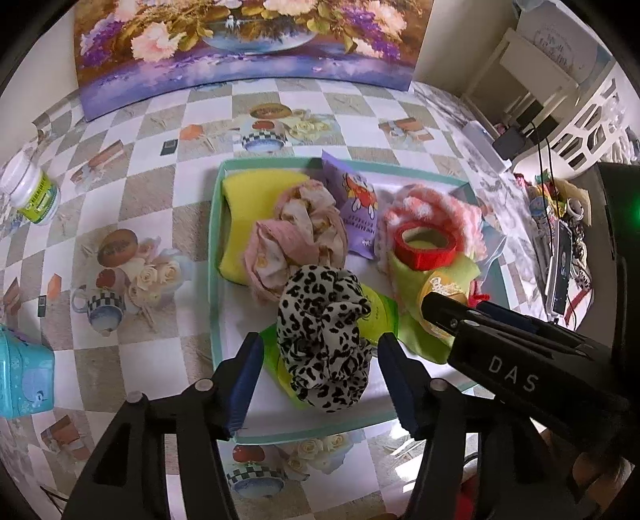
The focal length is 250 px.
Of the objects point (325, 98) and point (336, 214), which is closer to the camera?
point (336, 214)

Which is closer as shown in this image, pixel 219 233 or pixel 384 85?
pixel 219 233

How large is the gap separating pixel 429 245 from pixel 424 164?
0.514ft

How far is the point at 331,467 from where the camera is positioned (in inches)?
6.48

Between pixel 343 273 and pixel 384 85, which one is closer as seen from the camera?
pixel 343 273

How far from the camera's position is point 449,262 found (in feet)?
0.621

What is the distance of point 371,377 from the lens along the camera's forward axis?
0.635ft

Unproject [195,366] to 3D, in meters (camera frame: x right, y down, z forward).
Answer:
(-0.100, 0.073, 0.169)

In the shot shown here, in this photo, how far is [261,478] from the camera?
150mm

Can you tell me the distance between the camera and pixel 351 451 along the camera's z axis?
172 mm

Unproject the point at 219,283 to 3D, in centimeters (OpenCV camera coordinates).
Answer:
(-8.1, 0.7, 18.9)

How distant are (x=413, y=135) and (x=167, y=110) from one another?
0.363 meters

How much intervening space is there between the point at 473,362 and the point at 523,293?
31.1 centimetres

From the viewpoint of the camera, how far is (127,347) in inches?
6.23

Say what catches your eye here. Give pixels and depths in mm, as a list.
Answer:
- leopard scrunchie (324, 336): 125 mm
- tray (214, 256): 173 mm

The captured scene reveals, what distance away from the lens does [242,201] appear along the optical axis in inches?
7.15

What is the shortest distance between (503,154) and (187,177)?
1.649 feet

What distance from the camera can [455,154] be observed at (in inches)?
12.62
